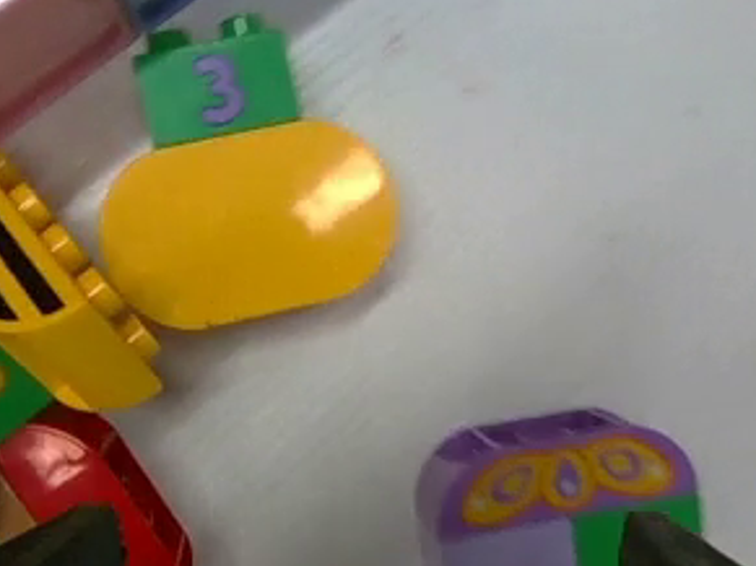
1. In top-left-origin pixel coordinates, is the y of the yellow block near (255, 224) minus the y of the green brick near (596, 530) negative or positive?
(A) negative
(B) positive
(A) negative
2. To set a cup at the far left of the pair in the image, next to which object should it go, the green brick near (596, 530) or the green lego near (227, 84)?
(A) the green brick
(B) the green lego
(B) the green lego
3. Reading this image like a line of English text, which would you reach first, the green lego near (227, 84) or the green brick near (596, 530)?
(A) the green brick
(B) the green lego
(B) the green lego
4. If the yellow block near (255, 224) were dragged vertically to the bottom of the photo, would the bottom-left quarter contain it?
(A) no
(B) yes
(B) yes
